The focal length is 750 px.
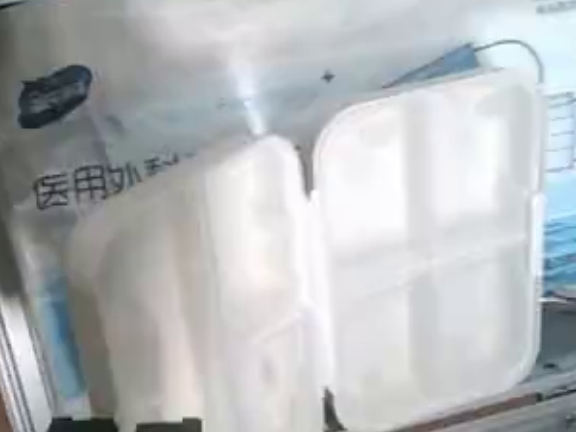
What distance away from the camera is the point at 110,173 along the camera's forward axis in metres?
0.23

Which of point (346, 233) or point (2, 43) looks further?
point (346, 233)

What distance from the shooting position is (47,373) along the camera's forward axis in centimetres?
23.2

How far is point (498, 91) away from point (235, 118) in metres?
0.08

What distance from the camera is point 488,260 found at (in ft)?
0.80

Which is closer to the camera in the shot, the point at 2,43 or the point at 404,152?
the point at 2,43

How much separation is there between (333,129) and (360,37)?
0.114ft

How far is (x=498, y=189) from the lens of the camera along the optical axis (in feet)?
0.78

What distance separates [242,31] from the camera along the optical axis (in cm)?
22.1

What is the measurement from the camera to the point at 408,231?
0.766 ft

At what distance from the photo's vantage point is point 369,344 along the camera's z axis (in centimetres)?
24.1

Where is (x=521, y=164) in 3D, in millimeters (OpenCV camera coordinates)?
(69, -16, 238)

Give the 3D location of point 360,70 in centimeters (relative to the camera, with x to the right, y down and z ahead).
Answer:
(2.1, -4.5, 23.5)

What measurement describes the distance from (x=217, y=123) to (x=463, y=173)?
75 millimetres

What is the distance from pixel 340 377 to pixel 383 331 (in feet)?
0.07

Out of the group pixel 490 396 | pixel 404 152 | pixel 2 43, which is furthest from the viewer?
pixel 490 396

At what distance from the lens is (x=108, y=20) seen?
209 mm

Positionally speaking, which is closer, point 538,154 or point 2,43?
point 2,43

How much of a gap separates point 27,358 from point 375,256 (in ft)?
0.36

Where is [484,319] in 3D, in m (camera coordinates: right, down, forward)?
(0.062, 0.033, 0.250)

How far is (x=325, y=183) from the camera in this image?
0.725 ft

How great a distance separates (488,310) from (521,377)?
31 millimetres

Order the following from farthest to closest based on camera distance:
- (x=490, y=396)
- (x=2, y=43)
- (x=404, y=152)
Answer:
(x=490, y=396), (x=404, y=152), (x=2, y=43)
